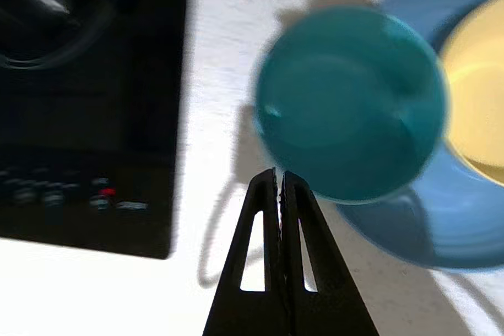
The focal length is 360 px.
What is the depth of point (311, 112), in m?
0.25
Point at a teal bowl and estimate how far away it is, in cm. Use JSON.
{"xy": [350, 110], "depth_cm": 25.3}
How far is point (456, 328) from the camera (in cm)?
27.0
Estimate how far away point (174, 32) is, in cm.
30.2
